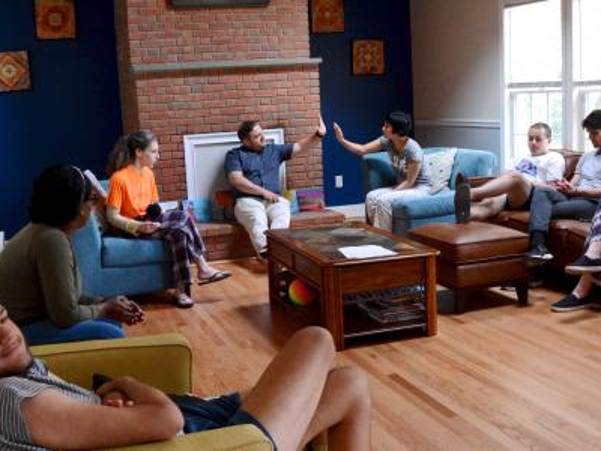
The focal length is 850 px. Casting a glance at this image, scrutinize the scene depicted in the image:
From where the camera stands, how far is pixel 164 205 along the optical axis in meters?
6.68

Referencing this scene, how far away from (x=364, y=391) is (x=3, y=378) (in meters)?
0.97

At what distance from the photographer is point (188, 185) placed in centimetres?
686

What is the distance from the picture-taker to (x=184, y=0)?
6659 mm

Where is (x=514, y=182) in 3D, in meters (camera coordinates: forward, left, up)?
(5.34, -1.36, 0.27)

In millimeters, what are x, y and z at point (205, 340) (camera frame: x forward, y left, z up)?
(4341, 489, -590)

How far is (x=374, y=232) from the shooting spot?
4.71 m

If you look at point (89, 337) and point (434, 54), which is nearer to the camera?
point (89, 337)

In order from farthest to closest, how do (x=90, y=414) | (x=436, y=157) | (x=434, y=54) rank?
(x=434, y=54) → (x=436, y=157) → (x=90, y=414)

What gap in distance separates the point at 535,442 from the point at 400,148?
3.69m

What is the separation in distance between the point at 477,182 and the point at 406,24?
9.60 ft

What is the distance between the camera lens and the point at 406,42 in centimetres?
824

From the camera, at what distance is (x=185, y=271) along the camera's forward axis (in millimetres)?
5094

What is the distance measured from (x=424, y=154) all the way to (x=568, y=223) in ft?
6.03

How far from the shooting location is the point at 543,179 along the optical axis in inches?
221

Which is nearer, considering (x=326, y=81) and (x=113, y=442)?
(x=113, y=442)

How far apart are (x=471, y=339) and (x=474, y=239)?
2.03 feet

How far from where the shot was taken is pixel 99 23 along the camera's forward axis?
7273mm

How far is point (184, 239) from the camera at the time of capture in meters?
5.07

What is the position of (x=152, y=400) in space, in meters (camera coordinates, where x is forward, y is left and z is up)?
(1.77, 0.31, -0.37)

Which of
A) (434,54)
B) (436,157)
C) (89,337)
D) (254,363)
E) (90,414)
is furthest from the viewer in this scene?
(434,54)

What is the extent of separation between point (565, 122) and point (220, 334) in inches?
132

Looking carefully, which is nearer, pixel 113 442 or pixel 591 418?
pixel 113 442
